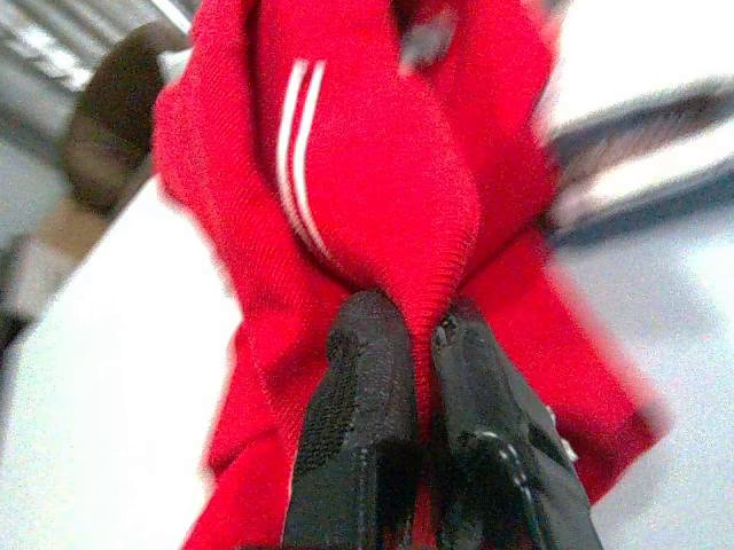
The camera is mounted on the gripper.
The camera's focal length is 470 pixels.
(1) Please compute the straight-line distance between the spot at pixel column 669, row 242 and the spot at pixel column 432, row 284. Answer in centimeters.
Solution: ~10.0 cm
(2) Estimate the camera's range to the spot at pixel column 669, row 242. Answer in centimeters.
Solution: ~14.2 cm
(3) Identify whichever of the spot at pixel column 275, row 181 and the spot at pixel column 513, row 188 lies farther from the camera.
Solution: the spot at pixel column 513, row 188
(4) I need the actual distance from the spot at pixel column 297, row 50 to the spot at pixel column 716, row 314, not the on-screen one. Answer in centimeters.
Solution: ~13.0 cm
